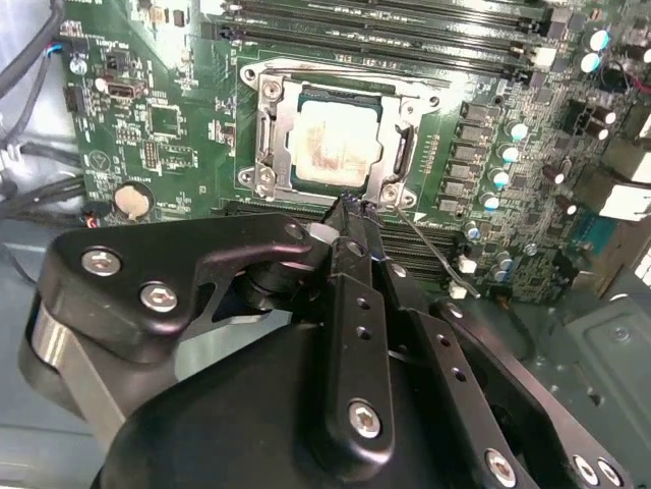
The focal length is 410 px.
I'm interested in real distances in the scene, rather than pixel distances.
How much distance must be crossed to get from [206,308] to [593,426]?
18.8 cm

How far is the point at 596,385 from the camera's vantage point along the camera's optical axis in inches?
7.43

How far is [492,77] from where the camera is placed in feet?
0.644

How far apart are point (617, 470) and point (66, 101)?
26.0cm

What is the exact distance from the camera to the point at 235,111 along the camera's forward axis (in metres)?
0.211

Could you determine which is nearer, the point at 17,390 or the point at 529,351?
the point at 17,390

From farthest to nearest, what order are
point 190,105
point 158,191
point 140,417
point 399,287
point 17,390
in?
point 158,191 → point 190,105 → point 17,390 → point 399,287 → point 140,417

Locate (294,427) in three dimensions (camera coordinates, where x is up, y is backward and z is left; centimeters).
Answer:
(-2.9, -6.3, 0.5)

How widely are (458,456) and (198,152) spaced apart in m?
0.202

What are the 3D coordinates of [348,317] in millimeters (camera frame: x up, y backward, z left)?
(-15, -84, -5)

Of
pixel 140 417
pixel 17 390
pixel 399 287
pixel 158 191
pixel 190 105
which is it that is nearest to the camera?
pixel 140 417

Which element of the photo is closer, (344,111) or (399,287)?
(399,287)

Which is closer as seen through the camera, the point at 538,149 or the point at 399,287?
the point at 399,287

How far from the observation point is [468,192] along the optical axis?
8.99 inches

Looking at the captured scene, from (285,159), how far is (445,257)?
11.3 centimetres

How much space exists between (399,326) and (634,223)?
0.182m

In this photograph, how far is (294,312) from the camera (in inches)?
4.39

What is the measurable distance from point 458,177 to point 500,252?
2.37 inches

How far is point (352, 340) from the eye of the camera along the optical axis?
3.06 inches

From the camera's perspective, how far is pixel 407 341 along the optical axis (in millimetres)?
96

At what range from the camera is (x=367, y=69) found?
197 mm

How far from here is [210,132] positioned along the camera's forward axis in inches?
8.59

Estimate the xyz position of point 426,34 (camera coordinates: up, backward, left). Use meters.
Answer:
(0.097, -0.187, -0.048)
